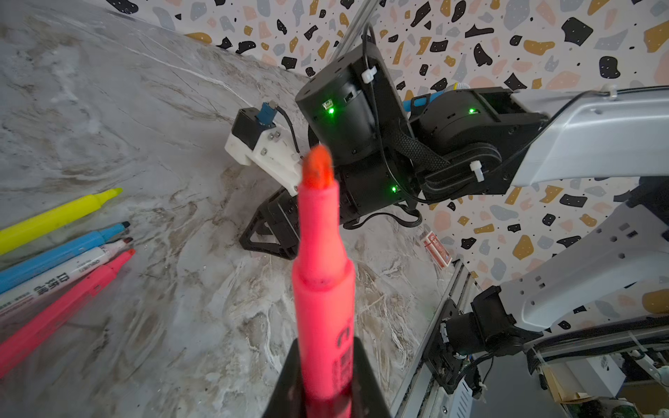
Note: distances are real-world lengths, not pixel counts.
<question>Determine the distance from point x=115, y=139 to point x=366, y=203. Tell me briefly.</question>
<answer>Around 0.305 m, point to point.</answer>
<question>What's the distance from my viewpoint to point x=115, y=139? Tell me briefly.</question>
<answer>Maybe 0.279 m.</answer>
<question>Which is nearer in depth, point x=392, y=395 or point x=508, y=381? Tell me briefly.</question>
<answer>It looks like point x=392, y=395 is nearer.</answer>
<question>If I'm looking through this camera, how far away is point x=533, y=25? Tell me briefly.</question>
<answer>About 0.522 m.</answer>
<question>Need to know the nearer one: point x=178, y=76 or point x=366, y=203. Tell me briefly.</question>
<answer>Point x=366, y=203 is nearer.</answer>
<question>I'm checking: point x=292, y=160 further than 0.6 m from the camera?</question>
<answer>No.</answer>
